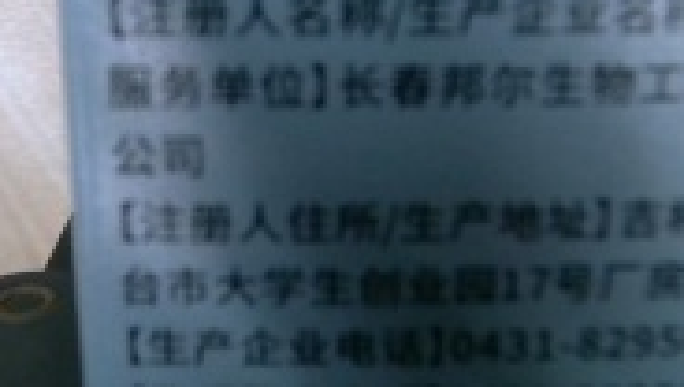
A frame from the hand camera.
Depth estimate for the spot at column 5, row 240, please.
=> The distance from the camera to the spot at column 5, row 240 comes out to 15.2 centimetres.
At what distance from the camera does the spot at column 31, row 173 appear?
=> The spot at column 31, row 173 is at a depth of 14.8 centimetres.
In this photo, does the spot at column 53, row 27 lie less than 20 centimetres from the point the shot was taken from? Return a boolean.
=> True
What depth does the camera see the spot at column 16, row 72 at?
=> The z-distance from the camera to the spot at column 16, row 72 is 14.2 centimetres.
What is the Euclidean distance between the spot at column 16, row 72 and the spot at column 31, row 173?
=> The Euclidean distance from the spot at column 16, row 72 to the spot at column 31, row 173 measures 1.9 centimetres.
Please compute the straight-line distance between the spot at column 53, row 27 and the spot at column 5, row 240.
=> The distance separating the spot at column 53, row 27 and the spot at column 5, row 240 is roughly 4.2 centimetres.
